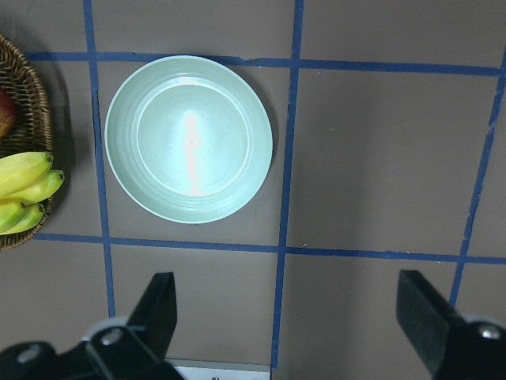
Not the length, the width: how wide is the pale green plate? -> Something like 19.8 cm.
